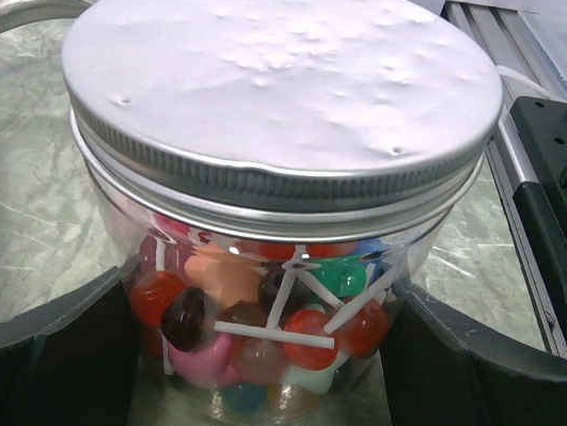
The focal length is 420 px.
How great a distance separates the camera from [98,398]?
0.096m

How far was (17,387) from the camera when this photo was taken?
6.7cm

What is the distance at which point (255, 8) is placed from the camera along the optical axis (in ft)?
0.296

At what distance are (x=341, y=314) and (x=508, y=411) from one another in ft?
0.117

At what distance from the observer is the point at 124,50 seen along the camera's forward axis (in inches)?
2.84

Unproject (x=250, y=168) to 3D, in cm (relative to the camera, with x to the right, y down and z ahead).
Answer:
(-0.4, -0.6, 5.4)

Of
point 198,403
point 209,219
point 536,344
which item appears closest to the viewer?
point 209,219

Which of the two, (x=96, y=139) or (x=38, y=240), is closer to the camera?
(x=96, y=139)

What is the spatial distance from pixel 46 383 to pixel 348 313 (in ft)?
0.194

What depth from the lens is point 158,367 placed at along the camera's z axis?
0.403 feet

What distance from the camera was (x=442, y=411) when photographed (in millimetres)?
80

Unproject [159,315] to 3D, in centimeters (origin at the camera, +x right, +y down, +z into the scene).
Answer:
(-3.0, 2.4, 9.9)

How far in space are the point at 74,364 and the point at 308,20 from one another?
0.283ft

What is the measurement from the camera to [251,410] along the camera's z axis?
0.116 meters

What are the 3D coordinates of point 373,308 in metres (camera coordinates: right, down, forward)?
(0.020, 0.021, 0.091)

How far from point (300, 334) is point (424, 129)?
49mm

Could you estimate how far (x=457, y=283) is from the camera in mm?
175

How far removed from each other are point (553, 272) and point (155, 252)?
18.1cm

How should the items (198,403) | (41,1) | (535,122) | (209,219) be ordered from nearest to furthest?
(209,219)
(198,403)
(41,1)
(535,122)

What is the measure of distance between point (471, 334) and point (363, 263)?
3.2 cm

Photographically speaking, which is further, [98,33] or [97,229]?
[97,229]

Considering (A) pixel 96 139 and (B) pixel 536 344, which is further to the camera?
(B) pixel 536 344

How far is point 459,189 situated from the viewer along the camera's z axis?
0.231 feet
